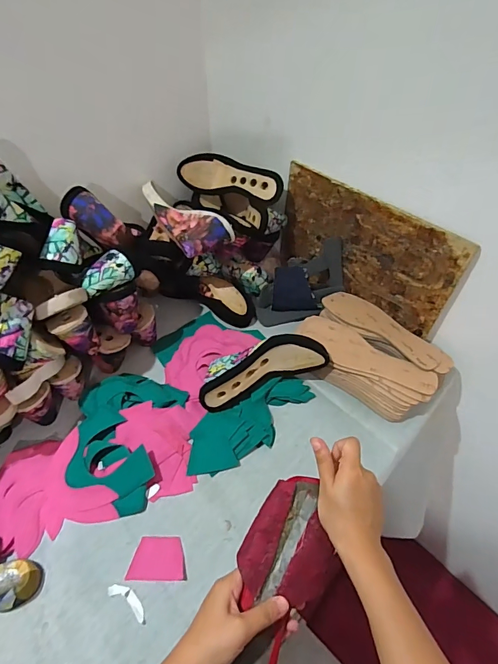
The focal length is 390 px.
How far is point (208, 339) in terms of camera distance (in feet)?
2.577

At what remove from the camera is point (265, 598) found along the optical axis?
380 millimetres

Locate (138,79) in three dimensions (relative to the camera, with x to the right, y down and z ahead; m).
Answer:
(-0.199, -0.454, 0.709)

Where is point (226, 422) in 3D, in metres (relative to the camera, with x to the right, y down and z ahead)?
(-0.039, 0.153, 0.665)

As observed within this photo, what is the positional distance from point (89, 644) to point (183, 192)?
81.8cm

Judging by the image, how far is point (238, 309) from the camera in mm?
808

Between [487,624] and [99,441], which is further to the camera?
[487,624]

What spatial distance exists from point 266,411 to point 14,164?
58.3 cm

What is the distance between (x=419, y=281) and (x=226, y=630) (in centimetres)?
58.7

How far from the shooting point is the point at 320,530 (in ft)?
1.334

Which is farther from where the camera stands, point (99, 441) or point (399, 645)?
point (99, 441)

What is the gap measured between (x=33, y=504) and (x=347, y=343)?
0.571 m

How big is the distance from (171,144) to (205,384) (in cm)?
52.4

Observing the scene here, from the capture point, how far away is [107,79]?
2.193ft

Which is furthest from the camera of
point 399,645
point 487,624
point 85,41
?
point 487,624

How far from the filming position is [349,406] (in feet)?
2.300

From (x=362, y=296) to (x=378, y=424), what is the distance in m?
0.264

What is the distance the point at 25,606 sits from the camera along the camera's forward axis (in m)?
0.508

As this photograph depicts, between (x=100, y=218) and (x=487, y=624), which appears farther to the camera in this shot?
(x=487, y=624)

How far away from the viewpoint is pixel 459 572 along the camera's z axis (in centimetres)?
117.8

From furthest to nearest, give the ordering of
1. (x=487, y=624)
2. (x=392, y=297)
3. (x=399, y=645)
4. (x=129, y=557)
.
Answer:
(x=487, y=624), (x=392, y=297), (x=129, y=557), (x=399, y=645)

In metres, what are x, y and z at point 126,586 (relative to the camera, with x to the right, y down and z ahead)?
(-0.164, 0.339, 0.525)

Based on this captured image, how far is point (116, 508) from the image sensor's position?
0.588m
